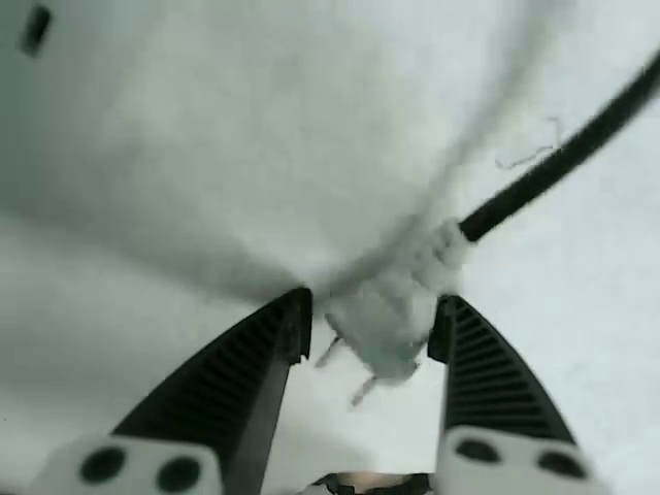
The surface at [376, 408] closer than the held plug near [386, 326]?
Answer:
nope
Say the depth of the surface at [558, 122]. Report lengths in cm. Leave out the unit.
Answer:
11.2
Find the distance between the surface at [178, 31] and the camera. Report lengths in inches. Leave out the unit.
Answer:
3.7
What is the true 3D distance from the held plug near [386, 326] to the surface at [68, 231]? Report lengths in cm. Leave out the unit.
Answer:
8.8
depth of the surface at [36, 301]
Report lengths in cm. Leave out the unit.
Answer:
13.8
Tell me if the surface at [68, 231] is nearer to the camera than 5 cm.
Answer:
nope
